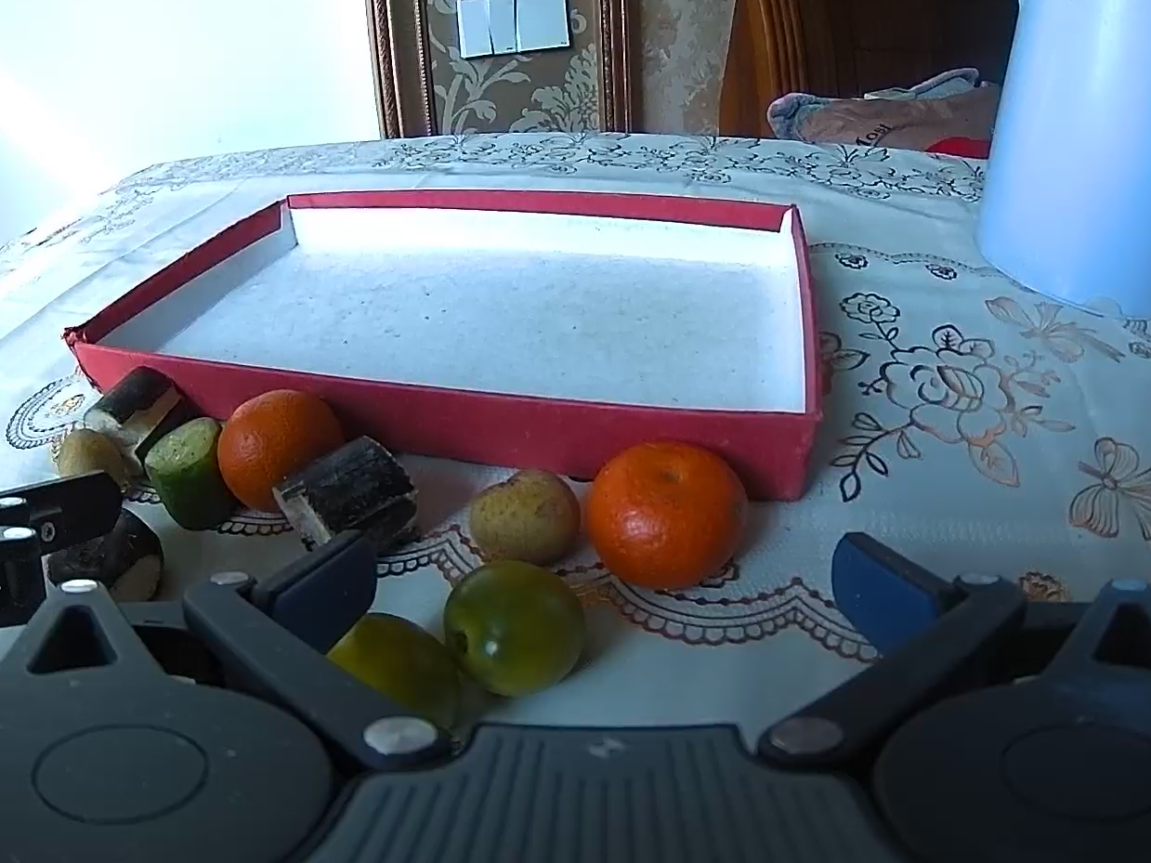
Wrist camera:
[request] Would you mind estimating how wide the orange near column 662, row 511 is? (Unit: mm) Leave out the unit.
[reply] 44
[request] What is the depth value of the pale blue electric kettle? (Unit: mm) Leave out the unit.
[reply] 300
